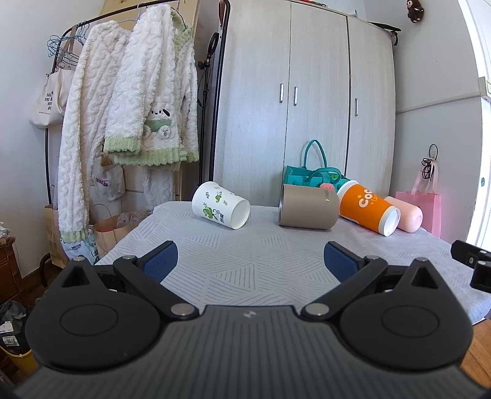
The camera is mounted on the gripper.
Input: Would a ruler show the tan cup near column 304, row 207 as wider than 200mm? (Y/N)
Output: N
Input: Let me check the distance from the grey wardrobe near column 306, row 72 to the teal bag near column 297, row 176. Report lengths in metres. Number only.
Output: 0.574
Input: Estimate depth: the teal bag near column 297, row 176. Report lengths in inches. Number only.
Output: 37.1
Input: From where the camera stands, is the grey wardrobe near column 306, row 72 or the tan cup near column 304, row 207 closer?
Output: tan cup
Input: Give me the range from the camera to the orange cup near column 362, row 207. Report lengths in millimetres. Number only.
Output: 424
